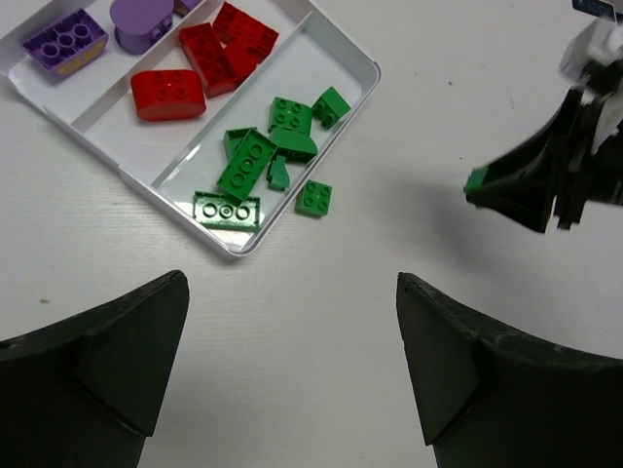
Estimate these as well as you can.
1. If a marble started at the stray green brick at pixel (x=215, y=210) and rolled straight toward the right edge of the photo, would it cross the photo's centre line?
yes
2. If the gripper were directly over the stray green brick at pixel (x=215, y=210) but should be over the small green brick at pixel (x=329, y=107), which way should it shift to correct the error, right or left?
right
